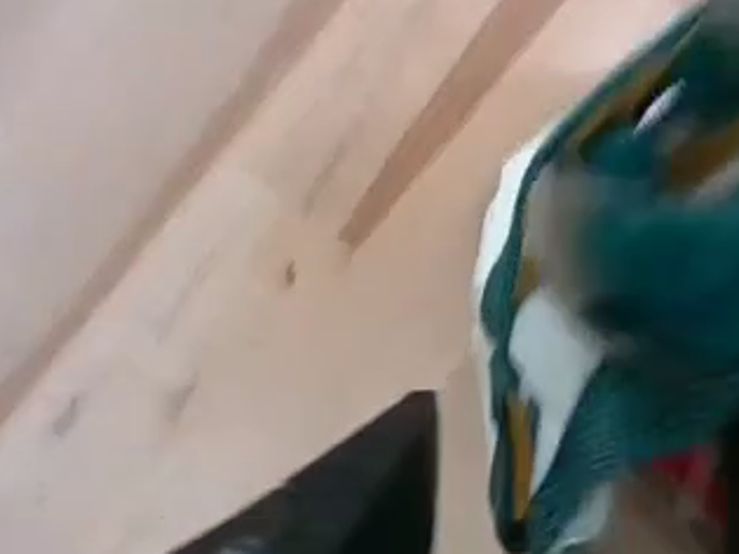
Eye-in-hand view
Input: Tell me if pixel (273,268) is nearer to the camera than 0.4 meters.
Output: Yes.
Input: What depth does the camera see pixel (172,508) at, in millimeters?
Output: 220 millimeters.
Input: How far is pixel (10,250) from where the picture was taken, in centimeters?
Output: 20.7 centimeters.
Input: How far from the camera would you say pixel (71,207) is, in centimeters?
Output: 20.5 centimeters.
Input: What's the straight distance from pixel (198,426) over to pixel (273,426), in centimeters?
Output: 2.0 centimeters.
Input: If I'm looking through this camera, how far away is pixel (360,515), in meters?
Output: 0.070 meters.
